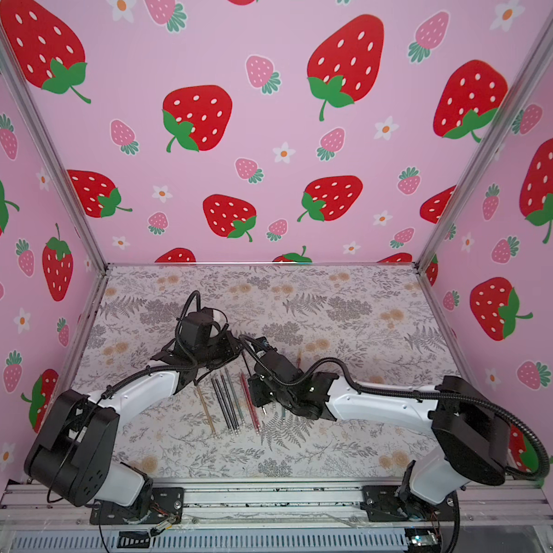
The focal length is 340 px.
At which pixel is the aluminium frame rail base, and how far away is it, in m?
(486, 518), 0.739 m
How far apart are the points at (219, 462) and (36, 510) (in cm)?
42.3
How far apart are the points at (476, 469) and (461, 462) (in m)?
0.02
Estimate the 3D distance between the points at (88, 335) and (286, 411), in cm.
65.4
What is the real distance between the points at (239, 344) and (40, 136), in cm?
75.1
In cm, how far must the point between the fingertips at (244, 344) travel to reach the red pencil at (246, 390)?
14.1
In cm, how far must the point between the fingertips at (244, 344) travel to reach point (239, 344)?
1.3
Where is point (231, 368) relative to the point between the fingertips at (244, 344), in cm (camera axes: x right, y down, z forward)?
-3.8, 8.2, 9.7
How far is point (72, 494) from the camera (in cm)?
42.7
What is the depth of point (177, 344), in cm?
70.5
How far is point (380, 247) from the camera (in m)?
1.22
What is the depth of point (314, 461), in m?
0.82
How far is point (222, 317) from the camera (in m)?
1.09
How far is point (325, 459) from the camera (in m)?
0.82
